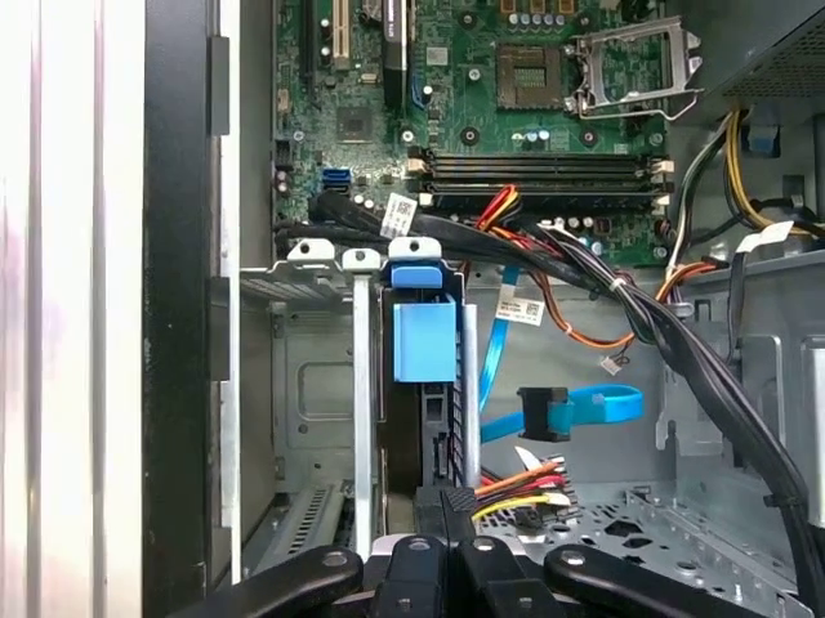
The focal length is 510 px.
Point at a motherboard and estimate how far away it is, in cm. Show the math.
Location: (433, 102)
Opposite edges: (275, 133), (664, 133)
Size in the image = 664 - 275 = 389 px
True size ~ 24.6 cm
Depth = focal length * true size / size in the image = 510 * 24.6 / 389 = 32.3 cm
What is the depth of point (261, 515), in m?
0.266
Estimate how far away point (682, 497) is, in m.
0.315
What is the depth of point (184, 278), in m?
0.152
